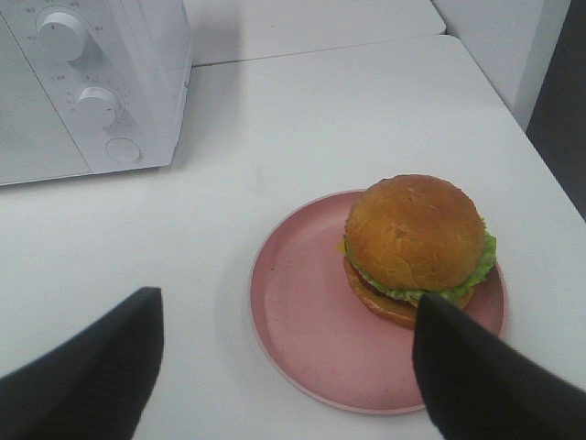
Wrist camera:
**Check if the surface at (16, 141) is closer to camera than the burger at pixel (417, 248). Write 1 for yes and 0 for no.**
0

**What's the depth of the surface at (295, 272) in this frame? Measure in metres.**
0.418 metres

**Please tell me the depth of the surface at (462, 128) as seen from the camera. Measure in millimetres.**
553 millimetres

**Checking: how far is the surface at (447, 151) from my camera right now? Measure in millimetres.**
527 millimetres

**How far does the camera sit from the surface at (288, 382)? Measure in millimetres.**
358 millimetres

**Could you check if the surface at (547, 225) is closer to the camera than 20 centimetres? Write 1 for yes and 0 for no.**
0

